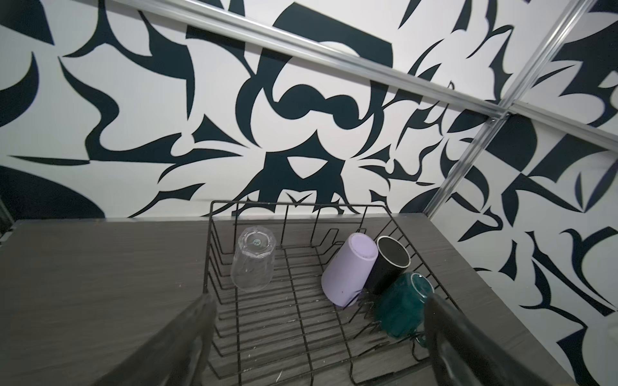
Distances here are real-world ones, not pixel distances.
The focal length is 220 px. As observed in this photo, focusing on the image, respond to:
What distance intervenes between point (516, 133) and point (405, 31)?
54.3cm

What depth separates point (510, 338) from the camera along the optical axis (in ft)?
1.795

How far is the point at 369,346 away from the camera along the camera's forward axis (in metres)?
0.422

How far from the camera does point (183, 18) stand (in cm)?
32.3

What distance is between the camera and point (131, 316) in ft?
1.119

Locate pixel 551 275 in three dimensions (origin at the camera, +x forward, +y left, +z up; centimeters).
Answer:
(61.4, -67.6, -24.1)

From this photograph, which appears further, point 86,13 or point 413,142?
point 413,142

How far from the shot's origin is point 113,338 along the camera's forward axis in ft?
1.030

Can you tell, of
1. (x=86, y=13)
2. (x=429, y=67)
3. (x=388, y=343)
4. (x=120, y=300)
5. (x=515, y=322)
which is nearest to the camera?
(x=86, y=13)

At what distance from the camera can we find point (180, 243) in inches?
18.25

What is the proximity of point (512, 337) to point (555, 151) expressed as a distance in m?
0.502

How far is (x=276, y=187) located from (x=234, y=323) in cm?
30.8

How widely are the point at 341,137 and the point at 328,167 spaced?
0.090 m

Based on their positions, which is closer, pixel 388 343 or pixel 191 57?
pixel 191 57

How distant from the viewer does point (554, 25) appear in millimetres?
601

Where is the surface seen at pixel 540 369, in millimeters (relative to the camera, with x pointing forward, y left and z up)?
(504, -530, -406)

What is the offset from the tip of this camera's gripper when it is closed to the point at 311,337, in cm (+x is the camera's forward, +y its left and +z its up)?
(30.4, 0.8, -21.3)

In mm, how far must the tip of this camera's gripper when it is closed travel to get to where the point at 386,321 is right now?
399

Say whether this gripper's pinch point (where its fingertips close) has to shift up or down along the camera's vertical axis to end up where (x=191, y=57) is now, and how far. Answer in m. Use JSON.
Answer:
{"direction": "up", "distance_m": 0.258}

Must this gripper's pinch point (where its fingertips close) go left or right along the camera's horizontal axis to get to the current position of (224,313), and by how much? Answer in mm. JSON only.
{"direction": "left", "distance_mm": 163}

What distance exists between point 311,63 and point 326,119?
0.127 metres

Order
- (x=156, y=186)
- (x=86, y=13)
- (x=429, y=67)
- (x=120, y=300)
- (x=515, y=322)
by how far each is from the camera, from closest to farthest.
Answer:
(x=86, y=13), (x=120, y=300), (x=156, y=186), (x=429, y=67), (x=515, y=322)

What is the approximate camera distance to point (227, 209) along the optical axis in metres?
0.568

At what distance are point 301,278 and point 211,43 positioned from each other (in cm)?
46.7

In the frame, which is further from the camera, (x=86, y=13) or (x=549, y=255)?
(x=549, y=255)

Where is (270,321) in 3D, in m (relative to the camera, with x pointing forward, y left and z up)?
(0.400, 0.082, -0.236)

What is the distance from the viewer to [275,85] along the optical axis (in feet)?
1.471
